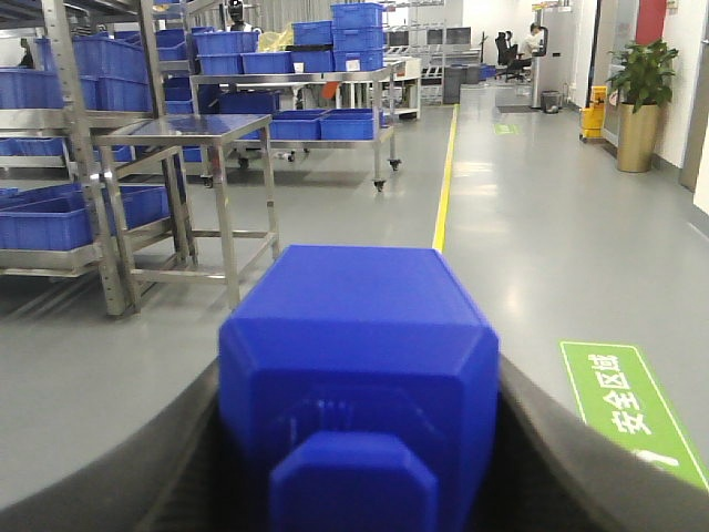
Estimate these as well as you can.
Using depth, how far is the steel rack at x=94, y=166 from the blue block at x=355, y=300, in metres? No need to be exact. Leave out the unit.
Answer:
2.3
Please report the distance between the lens and the blue block at x=355, y=300. In metres, please. No need to be exact. Leave out the unit.
Answer:
0.1
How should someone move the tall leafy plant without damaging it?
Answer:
Lift it by its pot, not its leaves.
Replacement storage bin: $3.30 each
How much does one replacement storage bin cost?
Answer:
One replacement storage bin costs $3.30.
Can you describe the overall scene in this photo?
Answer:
This is a bright indoor work area with a smooth grey floor and metal shelving on the left stacked with storage bins. A yellow line runs along the floor into the distance, where a person can be seen near the back. A large blue faceted shape fills the lower middle of the view.
If you measured straight from the spot at pixel x=591, y=440 to the spot at pixel x=16, y=258 with a ruler, what would you get, in metres? No need to be exact. Leave out the unit.
Answer:
2.5
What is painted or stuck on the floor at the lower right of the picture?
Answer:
A green sign with white Chinese characters.
Estimate the distance between the camera and the steel rack at x=94, y=166. In metres, please. No need to be exact. Leave out the unit.
Answer:
2.1
